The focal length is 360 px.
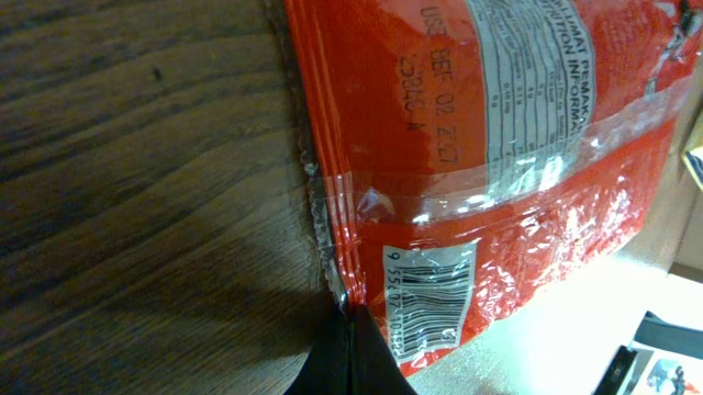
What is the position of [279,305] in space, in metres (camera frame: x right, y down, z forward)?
(-0.017, 0.025, 0.083)

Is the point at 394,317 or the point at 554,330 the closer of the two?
the point at 394,317

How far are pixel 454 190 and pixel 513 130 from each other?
0.058 feet

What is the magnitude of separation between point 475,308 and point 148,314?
0.08 meters

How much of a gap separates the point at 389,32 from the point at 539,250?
7.9 centimetres

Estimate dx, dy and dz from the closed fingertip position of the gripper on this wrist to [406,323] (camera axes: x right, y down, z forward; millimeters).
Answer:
(15, 0, 0)

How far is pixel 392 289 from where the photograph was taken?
89 mm

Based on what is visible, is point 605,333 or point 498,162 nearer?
point 498,162

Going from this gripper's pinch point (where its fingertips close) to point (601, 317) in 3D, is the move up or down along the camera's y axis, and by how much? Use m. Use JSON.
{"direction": "down", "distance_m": 0.087}

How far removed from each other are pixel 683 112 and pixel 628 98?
338 millimetres

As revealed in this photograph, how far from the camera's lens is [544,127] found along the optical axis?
0.08 m

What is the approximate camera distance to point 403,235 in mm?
82

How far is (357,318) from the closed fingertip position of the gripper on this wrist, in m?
0.01

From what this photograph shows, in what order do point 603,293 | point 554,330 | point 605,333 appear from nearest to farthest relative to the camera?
point 554,330
point 603,293
point 605,333

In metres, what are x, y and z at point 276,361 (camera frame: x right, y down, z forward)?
(-0.019, 0.040, 0.087)

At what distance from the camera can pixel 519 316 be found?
0.630 feet

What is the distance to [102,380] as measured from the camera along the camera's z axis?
0.202 ft

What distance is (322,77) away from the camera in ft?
0.23

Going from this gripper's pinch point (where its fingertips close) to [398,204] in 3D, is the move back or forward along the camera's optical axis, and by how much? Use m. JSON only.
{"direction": "back", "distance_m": 0.017}

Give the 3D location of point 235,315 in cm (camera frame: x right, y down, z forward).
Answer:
(-2.5, 2.5, 7.6)

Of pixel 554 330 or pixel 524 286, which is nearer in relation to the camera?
pixel 524 286

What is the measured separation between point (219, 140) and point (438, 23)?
1.80 inches

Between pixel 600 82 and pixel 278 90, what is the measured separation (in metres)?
0.08

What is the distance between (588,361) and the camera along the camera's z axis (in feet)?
1.21

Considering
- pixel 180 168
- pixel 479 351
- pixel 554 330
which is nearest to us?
pixel 180 168

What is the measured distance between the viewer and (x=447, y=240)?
3.35 inches

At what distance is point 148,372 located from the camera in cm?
6.7
